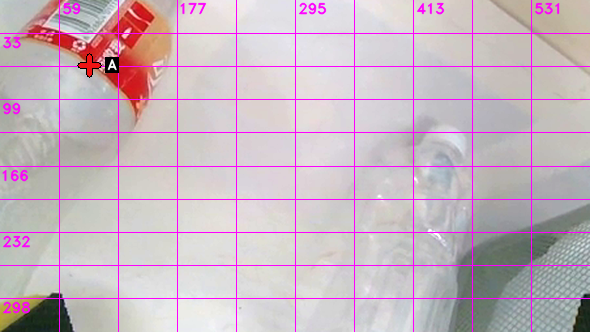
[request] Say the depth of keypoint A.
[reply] 199 mm.
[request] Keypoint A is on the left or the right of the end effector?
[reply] Left.
